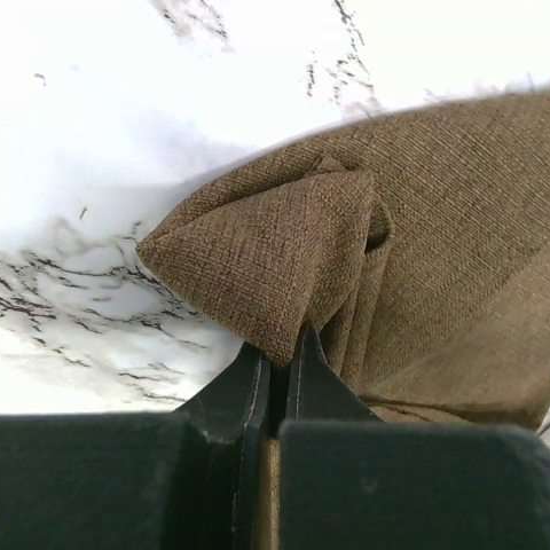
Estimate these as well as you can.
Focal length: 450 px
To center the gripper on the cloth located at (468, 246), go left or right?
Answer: Right
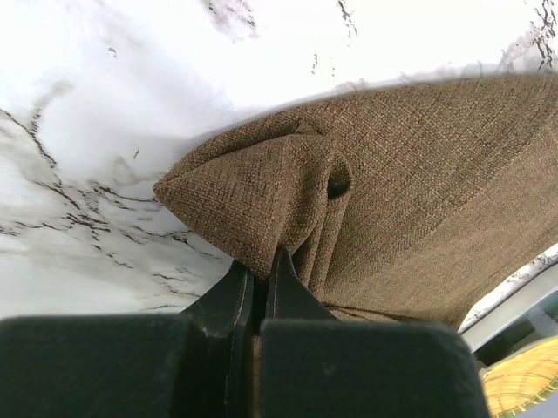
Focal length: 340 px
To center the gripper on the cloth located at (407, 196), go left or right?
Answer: Right
